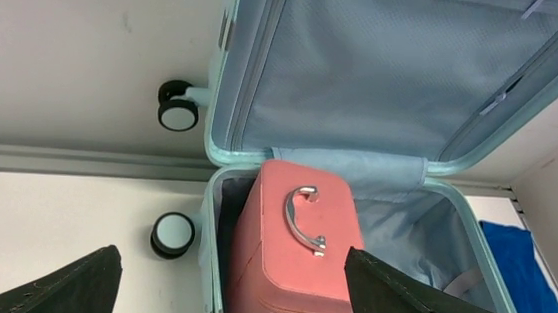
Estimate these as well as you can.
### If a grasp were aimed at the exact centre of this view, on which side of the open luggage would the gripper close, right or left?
Left.

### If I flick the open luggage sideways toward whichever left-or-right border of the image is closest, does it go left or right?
Right.

